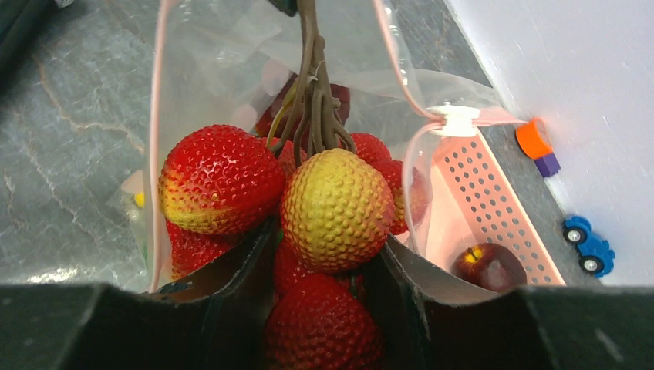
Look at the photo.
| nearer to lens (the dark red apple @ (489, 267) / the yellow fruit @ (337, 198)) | the yellow fruit |
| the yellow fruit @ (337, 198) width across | 4 cm |
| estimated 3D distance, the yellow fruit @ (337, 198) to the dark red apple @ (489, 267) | 34 cm |
